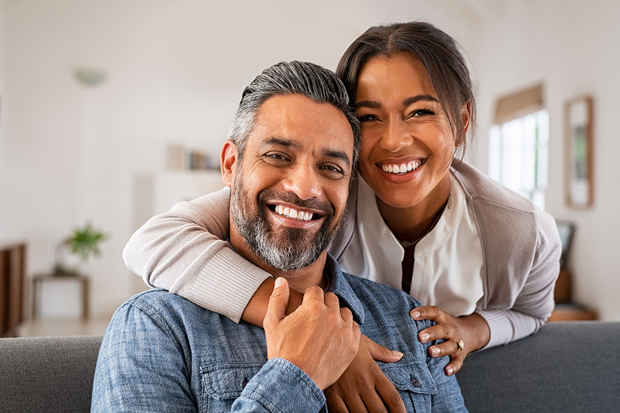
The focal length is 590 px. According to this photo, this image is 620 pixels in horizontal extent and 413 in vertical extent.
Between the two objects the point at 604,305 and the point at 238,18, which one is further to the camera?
the point at 238,18

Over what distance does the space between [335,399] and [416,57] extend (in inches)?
32.9

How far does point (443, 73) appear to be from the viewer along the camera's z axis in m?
1.48

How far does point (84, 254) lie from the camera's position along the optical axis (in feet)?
20.6

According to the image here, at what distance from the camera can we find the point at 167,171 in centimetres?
716

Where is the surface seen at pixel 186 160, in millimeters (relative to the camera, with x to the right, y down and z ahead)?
(-1492, -558, 7176)

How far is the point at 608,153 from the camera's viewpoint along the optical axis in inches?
161

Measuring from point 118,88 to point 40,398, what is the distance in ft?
19.7

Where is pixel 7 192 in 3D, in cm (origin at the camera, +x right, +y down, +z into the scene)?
(-334, -15, 657)

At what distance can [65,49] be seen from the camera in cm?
668

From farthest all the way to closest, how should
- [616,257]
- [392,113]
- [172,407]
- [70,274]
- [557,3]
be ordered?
[70,274]
[557,3]
[616,257]
[392,113]
[172,407]

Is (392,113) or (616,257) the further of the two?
(616,257)

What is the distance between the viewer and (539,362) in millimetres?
1756

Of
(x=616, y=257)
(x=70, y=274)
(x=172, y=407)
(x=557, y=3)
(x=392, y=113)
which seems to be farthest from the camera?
(x=70, y=274)

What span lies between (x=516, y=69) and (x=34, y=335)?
5.26 metres

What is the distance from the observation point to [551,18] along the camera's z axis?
5008mm

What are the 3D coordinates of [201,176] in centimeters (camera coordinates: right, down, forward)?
(-129, -36, 711)

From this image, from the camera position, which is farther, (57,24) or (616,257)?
(57,24)

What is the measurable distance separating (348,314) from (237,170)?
446mm

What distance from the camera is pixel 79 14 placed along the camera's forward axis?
6680 millimetres

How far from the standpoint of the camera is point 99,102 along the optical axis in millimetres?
6824

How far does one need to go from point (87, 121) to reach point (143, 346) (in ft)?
20.2

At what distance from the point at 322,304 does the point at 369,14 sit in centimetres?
617
